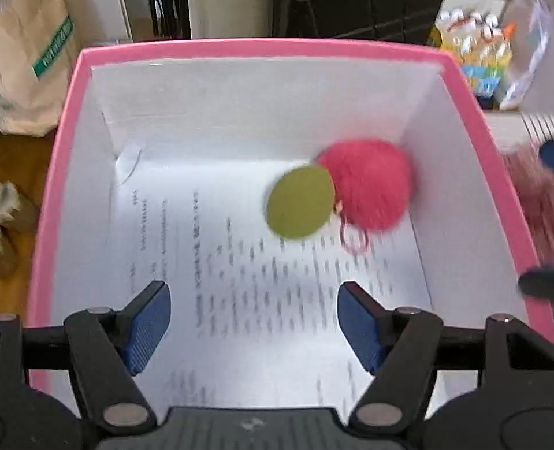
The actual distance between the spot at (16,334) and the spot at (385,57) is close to 0.212 m.
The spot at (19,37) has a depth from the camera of 0.698 m.
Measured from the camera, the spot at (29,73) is 0.755 m away.
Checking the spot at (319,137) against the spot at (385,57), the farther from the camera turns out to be the spot at (319,137).
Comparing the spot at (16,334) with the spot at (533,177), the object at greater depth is the spot at (533,177).
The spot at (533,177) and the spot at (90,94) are 0.283 m apart.
